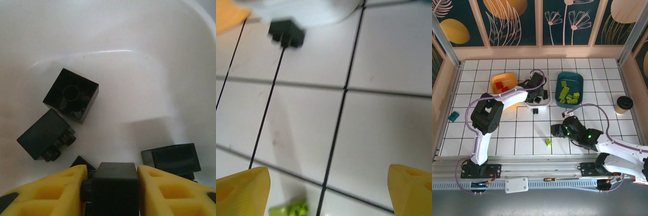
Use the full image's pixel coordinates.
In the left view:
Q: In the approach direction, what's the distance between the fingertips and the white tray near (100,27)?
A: 3.5 inches
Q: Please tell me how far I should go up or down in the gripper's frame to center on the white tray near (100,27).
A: 2.7 inches up
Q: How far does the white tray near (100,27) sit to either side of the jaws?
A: 0.3 inches to the left
